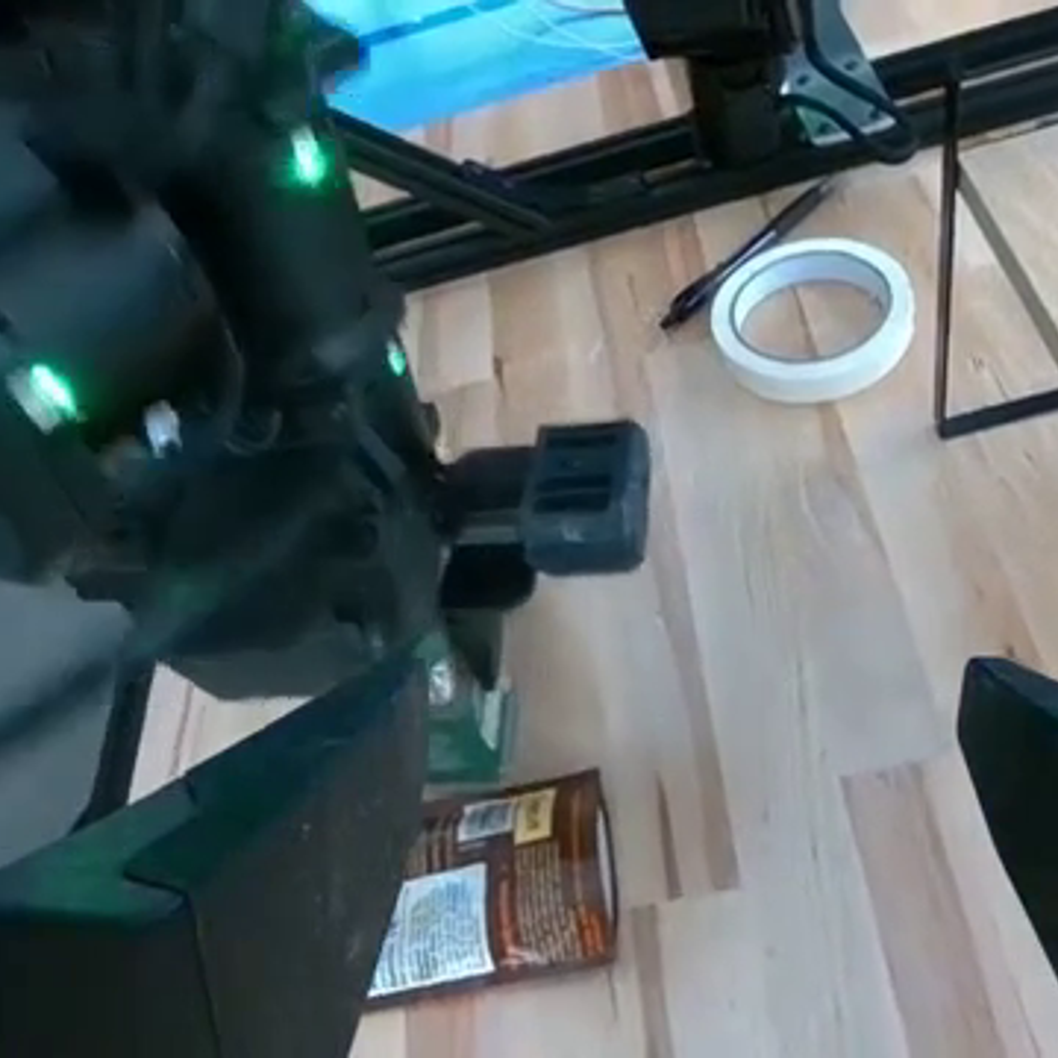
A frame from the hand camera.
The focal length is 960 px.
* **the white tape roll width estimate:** 10.0 centimetres
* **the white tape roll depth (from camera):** 51.1 centimetres
